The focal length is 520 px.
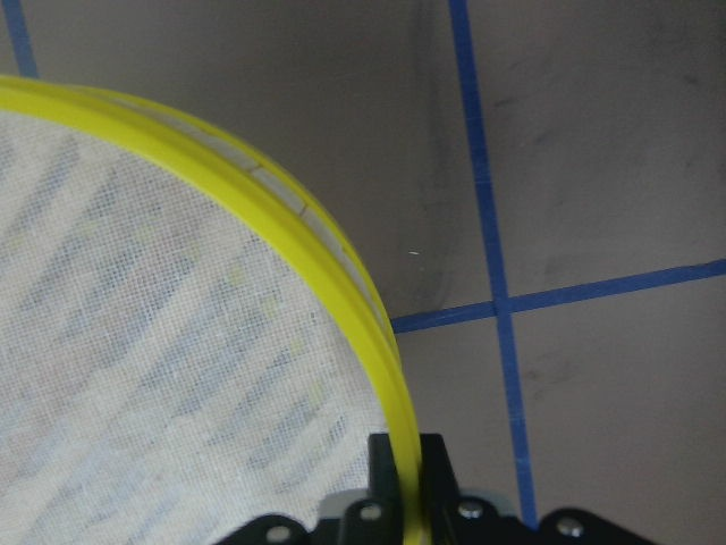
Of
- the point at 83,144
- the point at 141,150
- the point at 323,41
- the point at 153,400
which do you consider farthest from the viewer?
the point at 323,41

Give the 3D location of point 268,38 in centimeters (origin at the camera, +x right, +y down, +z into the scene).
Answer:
(-5.6, -12.8, 29.1)

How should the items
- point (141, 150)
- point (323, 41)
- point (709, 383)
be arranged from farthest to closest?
point (709, 383), point (323, 41), point (141, 150)

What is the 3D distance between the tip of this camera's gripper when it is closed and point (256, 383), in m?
0.052

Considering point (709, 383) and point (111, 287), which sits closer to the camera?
point (111, 287)

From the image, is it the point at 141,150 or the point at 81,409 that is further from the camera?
the point at 81,409

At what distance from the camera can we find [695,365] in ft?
1.097

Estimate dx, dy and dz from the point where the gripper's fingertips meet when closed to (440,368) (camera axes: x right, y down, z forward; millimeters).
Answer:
(33, 2, 168)

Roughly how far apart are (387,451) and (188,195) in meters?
0.088

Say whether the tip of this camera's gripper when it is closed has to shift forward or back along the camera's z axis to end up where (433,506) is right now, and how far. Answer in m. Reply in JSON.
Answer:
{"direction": "back", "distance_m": 0.038}

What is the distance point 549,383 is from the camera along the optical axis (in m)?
0.332

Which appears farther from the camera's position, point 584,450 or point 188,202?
point 584,450

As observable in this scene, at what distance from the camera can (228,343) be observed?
157 millimetres

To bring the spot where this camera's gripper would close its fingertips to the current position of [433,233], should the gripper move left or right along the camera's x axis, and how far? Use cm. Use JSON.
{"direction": "right", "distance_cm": 2.7}

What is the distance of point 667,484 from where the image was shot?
34.8 cm

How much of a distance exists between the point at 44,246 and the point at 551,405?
296 millimetres

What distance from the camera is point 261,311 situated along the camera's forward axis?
15.4 cm

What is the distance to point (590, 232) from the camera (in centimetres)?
31.7

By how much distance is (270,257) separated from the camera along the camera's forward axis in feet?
0.487

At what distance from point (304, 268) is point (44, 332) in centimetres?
9.1

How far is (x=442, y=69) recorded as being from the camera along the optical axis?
29.8 centimetres

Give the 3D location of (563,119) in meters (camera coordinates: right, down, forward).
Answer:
(0.113, -0.087, 0.305)

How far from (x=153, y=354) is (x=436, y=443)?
0.087 metres

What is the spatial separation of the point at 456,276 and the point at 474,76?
11.6cm

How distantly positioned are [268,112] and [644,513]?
355 mm

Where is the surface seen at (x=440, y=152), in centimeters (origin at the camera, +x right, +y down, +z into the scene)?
(4.1, -6.8, 30.5)

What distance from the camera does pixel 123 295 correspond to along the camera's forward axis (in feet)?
0.495
